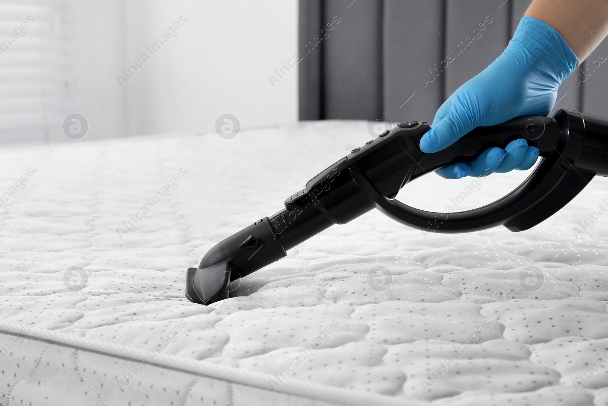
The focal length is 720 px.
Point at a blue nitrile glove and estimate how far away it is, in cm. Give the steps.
Location: (504, 98)
Endpoints: (440, 175), (559, 33)
Apparent size = sqrt((559 - 440)^2 + (175 - 33)^2) = 185 px
Physical size: about 18.0 cm
Distance = focal length * physical size / apparent size = 720 * 18.0 / 185 = 70.1 cm
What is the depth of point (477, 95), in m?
0.678
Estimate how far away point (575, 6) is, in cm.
70.4
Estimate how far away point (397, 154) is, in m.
0.620
